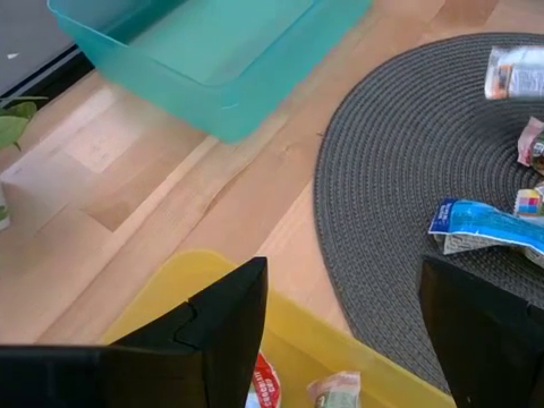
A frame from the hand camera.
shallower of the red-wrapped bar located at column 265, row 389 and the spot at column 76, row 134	the red-wrapped bar located at column 265, row 389
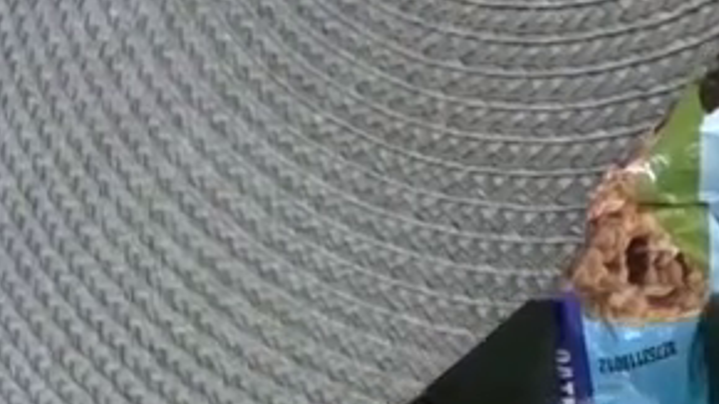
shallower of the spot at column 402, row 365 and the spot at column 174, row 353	the spot at column 402, row 365
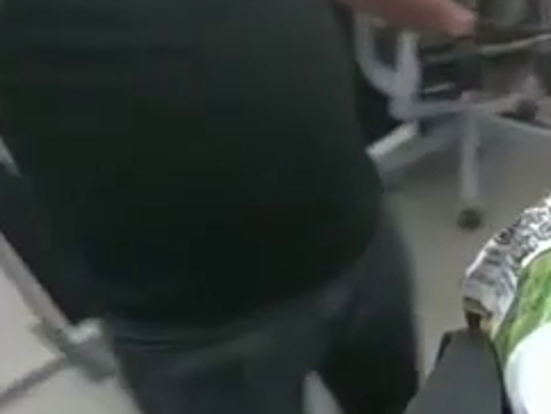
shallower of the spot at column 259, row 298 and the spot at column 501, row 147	the spot at column 259, row 298
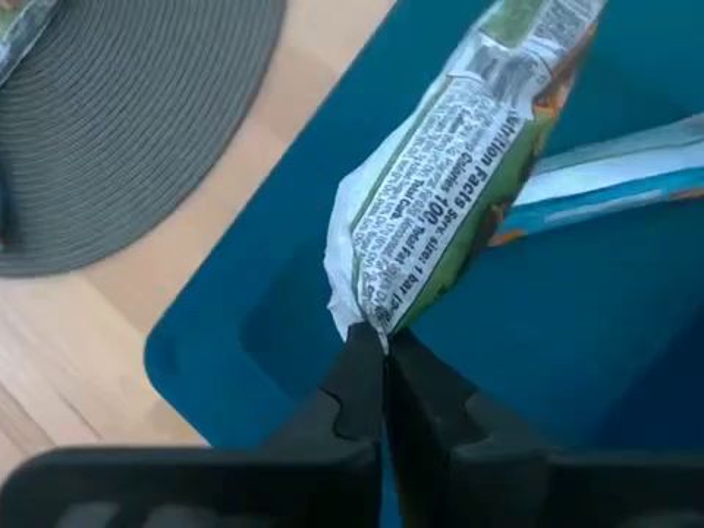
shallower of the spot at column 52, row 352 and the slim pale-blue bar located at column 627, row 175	the slim pale-blue bar located at column 627, row 175
